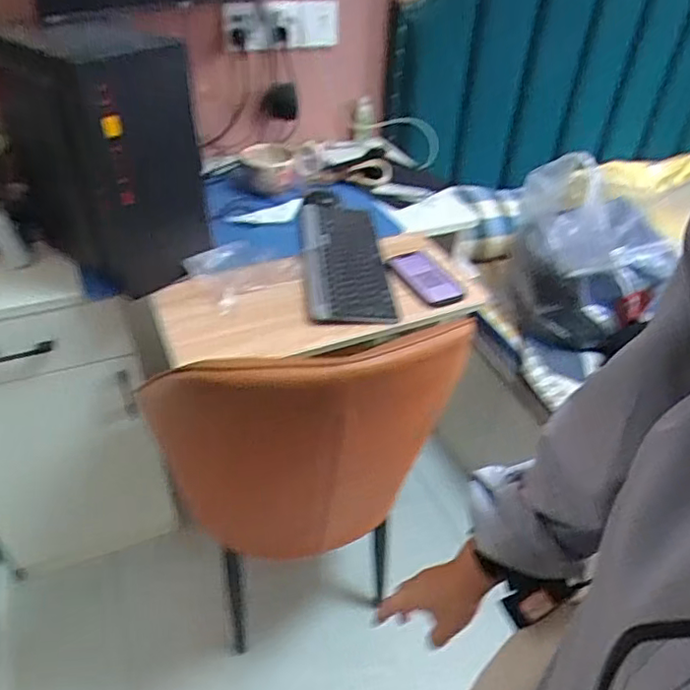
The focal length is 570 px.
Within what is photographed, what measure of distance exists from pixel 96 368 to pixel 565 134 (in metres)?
1.533

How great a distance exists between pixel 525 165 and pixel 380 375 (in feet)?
4.462

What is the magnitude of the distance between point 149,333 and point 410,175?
79.8cm

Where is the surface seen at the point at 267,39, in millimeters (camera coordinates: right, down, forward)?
(-170, -667, 1235)

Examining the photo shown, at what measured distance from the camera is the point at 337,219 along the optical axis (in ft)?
3.765

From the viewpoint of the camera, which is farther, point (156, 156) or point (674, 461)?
point (156, 156)

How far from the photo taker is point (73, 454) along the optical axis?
120.1 centimetres

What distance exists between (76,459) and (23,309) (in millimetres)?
424

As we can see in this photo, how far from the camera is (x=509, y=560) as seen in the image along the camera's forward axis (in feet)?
1.593

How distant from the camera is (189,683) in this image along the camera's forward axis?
3.974 feet

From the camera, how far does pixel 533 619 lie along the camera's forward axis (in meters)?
0.518

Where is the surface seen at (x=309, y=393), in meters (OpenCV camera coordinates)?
(-0.039, 0.053, 0.620)

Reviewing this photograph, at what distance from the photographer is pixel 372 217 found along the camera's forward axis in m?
1.179

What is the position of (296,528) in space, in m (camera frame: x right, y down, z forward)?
(-0.077, 0.292, 0.905)

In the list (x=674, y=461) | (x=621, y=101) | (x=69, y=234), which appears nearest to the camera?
(x=674, y=461)

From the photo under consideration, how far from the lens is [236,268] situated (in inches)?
40.05

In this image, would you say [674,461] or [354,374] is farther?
[354,374]

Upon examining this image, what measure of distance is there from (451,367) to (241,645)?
94.7cm

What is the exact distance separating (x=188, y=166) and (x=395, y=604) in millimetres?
868

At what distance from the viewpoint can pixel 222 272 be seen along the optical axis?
3.278 ft

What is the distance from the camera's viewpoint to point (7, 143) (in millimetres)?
1051

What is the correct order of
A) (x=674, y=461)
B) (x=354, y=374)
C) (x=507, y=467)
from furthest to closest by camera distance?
(x=354, y=374), (x=507, y=467), (x=674, y=461)

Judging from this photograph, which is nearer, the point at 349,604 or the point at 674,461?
the point at 674,461
